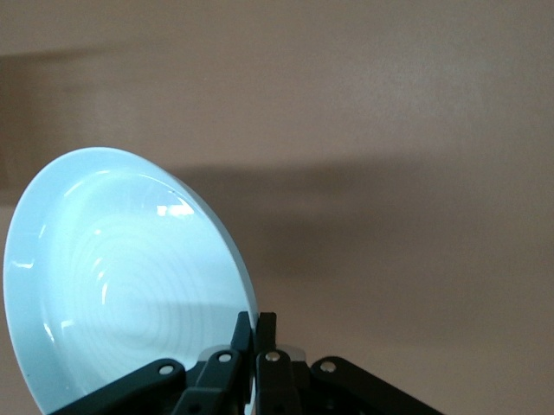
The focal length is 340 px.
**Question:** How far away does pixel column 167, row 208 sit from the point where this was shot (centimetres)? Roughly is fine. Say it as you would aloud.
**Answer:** seventeen centimetres

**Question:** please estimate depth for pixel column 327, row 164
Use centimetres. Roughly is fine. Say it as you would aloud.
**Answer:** thirty-three centimetres

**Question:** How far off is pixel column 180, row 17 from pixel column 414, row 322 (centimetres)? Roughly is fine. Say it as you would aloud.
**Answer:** thirty-nine centimetres

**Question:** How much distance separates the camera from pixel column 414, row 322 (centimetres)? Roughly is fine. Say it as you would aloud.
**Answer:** thirty-four centimetres

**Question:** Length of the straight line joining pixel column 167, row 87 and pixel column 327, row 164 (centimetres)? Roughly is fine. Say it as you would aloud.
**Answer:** eighteen centimetres

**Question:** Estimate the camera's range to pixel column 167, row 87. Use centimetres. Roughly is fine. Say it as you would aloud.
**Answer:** thirty-four centimetres

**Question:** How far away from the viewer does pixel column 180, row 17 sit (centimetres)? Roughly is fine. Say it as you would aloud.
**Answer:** thirty-three centimetres

